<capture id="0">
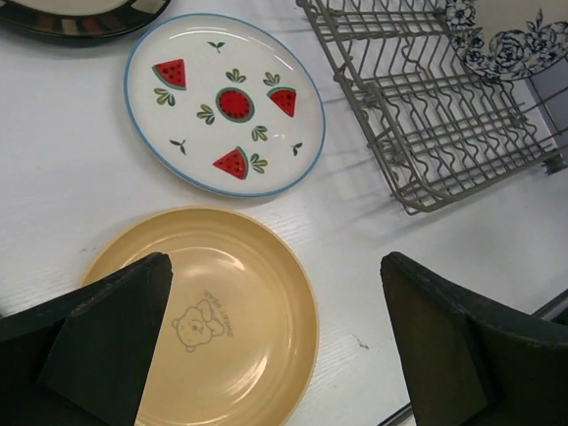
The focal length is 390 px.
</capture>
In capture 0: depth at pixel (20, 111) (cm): 31.5
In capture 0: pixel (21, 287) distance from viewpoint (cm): 27.9
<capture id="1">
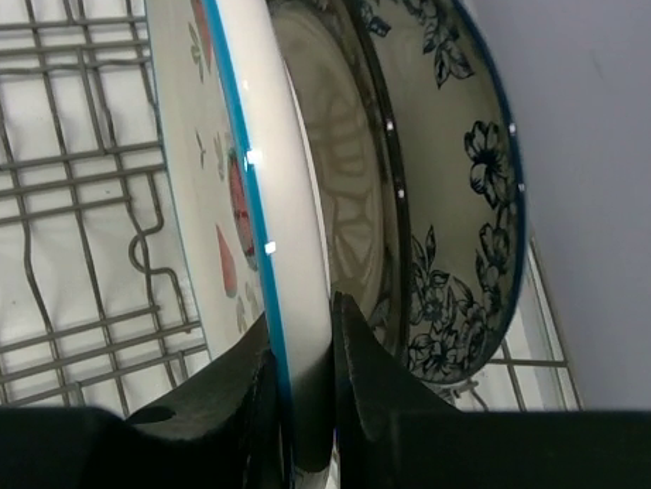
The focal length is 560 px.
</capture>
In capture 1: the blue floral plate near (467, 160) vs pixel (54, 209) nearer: blue floral plate near (467, 160)
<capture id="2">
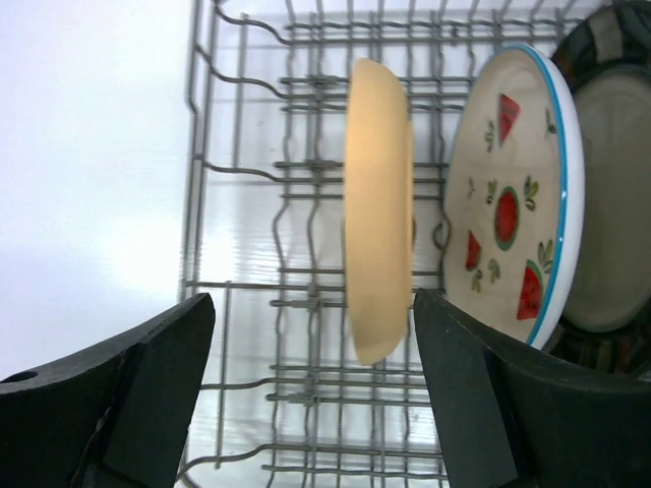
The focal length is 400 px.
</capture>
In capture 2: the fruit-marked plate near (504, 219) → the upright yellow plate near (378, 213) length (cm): 11.6
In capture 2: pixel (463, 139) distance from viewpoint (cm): 33.2
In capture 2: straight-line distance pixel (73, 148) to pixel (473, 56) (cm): 41.0
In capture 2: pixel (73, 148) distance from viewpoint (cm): 40.9
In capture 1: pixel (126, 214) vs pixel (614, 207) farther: pixel (614, 207)
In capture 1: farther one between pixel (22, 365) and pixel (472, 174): pixel (22, 365)
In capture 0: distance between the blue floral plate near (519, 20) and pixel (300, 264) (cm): 48.3
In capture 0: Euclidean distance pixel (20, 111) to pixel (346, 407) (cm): 38.5
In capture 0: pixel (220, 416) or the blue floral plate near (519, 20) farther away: blue floral plate near (519, 20)
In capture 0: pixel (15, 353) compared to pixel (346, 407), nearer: pixel (15, 353)
